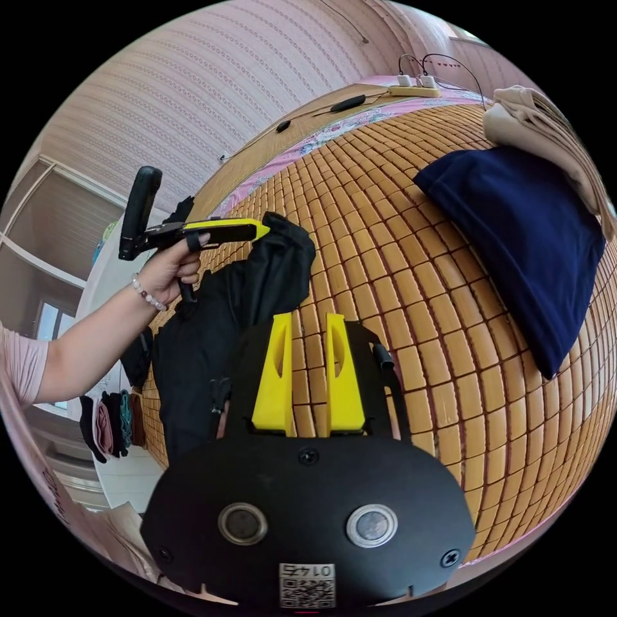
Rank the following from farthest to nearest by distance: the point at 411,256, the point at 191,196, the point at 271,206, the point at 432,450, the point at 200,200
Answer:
the point at 191,196, the point at 200,200, the point at 271,206, the point at 411,256, the point at 432,450

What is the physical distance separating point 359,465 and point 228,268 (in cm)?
34.8

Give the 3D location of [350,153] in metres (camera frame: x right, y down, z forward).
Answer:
(0.081, -0.320, 0.270)

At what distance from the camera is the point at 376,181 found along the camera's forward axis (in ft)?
0.716

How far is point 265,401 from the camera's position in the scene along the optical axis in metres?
0.065

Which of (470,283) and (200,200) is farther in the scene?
(200,200)

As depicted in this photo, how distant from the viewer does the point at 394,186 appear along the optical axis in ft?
0.652

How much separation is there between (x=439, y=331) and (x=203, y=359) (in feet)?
1.288

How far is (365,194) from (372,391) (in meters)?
0.266

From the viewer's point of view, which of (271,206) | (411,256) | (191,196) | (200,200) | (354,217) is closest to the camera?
(411,256)

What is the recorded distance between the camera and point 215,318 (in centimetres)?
33.2

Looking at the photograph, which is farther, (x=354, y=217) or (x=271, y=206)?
(x=271, y=206)

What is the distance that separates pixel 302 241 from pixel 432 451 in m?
0.276

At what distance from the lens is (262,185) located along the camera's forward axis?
0.421 metres

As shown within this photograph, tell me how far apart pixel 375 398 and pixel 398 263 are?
155 mm

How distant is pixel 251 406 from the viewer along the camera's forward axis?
0.207 feet

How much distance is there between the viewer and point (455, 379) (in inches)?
4.62

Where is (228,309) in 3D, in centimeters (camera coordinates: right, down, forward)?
(-14.8, -1.0, 30.8)

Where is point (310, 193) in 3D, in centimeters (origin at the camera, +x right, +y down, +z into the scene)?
(0.1, -22.4, 28.9)

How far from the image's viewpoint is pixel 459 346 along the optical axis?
123mm

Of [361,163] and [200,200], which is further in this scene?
[200,200]

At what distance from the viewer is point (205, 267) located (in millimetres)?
447

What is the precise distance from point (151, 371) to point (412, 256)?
2.977 feet
